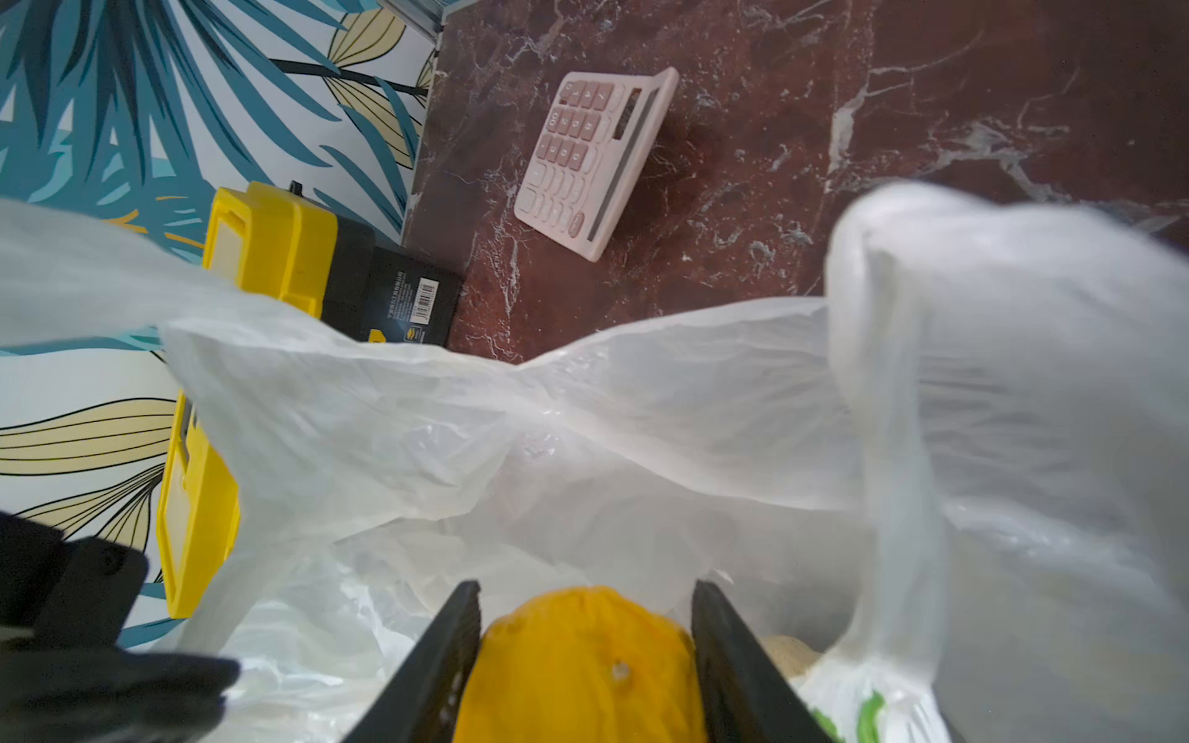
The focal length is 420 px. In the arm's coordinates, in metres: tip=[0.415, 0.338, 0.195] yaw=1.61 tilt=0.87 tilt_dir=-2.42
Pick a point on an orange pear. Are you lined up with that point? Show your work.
Orange pear: pixel (580, 670)
Where the gripper would land, going straight down: (587, 604)
Offset right in the image ≈ 0.008 m
Offset up in the image ≈ -0.006 m
Image right, in the arm's axes = (cos(yaw), sin(yaw)) = (cos(1.61), sin(1.61)) = (-0.039, 0.999)
Image up, in the arm's axes = (-sin(yaw), cos(yaw)) = (-0.999, -0.039)
Move = offset right * image right + offset up * image up = 0.008 * (-0.039, 0.999) + (-0.006) * (-0.999, -0.039) = (0.006, 0.008) m
Goal = tip + move = (0.415, 0.338) + (0.006, 0.008) = (0.421, 0.346) m
Distance to move = sqrt(0.006^2 + 0.008^2) = 0.010 m
Lined up (within 0.02 m)? 0.010 < 0.02, so yes
